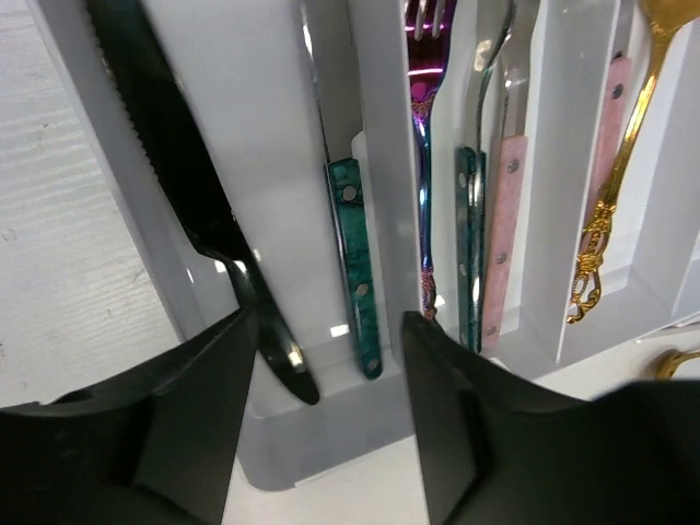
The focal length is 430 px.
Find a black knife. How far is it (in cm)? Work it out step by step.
Location: (186, 175)
Endpoints: (175, 213), (224, 191)
Apparent size = sqrt((224 - 175)**2 + (213 - 191)**2) = 54 px
Physical size ~ 1.9 cm
Distance = focal length * physical size / apparent size = 430 * 1.9 / 54 = 15.1 cm
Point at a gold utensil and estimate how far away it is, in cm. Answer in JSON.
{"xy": [607, 208], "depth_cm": 20.5}
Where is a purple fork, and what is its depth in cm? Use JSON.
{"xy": [424, 131], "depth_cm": 16.1}
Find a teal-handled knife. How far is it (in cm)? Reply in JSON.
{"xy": [356, 263], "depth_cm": 18.2}
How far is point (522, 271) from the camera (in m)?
0.227
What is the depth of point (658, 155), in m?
0.219
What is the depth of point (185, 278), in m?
0.165
